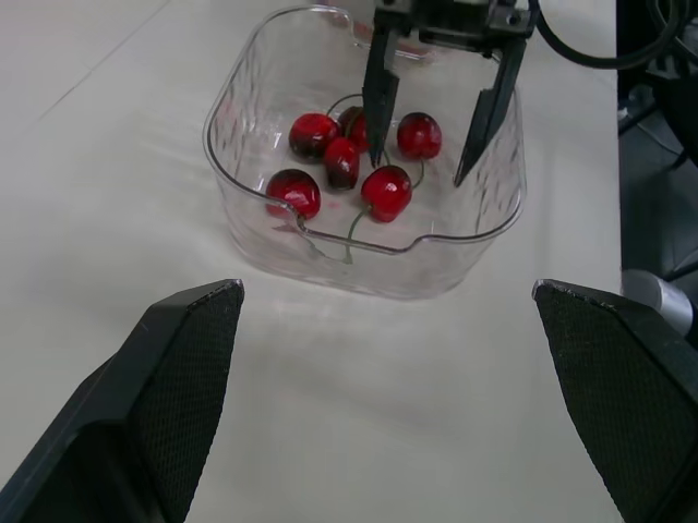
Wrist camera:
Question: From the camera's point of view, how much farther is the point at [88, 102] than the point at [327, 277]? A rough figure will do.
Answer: about 4 cm

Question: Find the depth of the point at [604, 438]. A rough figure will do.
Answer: about 7 cm

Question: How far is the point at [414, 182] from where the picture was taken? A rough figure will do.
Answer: about 29 cm

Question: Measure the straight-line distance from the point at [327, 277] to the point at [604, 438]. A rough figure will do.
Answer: about 18 cm

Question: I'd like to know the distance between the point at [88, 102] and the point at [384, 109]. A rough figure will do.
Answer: about 20 cm

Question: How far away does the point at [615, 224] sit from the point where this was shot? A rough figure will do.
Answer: about 31 cm

